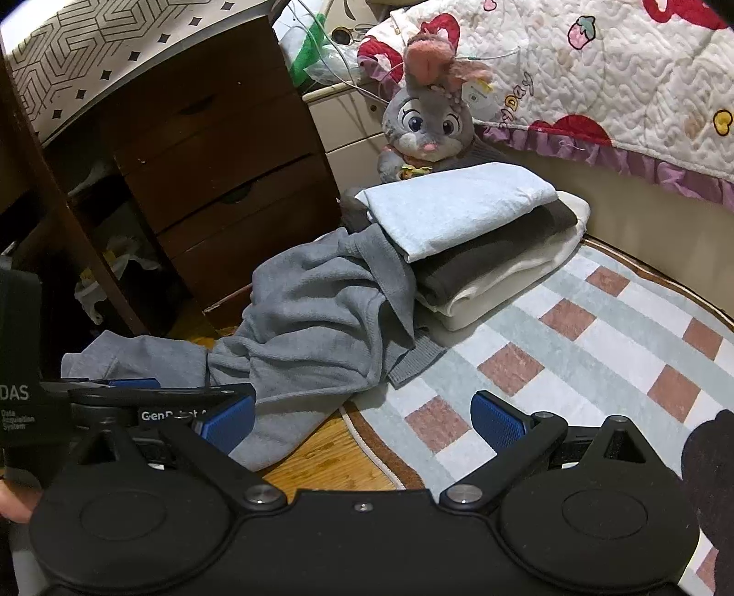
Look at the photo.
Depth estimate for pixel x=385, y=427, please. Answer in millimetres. Approx. 415 millimetres.
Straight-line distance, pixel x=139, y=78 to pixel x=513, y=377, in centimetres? Approx. 74 centimetres.
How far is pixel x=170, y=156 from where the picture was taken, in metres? Approx. 0.47 metres.
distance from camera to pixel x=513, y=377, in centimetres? Approx. 41 centimetres.
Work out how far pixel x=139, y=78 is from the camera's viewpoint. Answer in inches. Approx. 14 inches.
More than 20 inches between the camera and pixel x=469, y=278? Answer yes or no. No.
